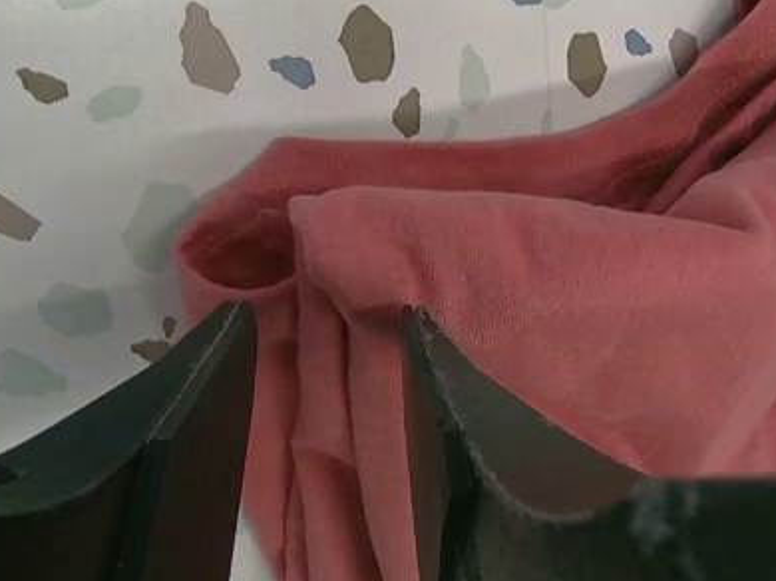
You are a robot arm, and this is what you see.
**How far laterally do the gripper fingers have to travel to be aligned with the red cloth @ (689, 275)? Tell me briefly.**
Close to 0.076 metres right.

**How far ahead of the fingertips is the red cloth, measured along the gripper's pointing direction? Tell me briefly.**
Roughly 0.014 metres.

